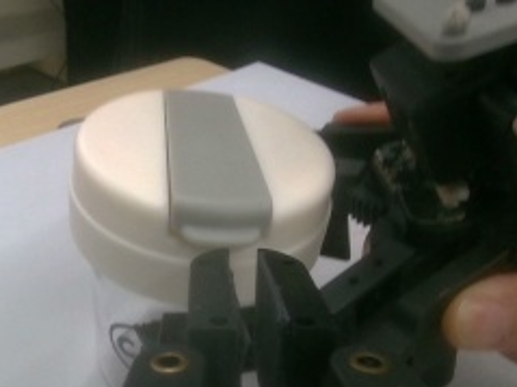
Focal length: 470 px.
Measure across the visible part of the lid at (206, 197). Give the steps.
True size ~ 6.9 cm
Edge pixels: (72, 197), (329, 197)
Size in pixels = 329 - 72 = 257 px
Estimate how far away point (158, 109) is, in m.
0.153
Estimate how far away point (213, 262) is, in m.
0.095
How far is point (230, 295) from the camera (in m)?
0.085
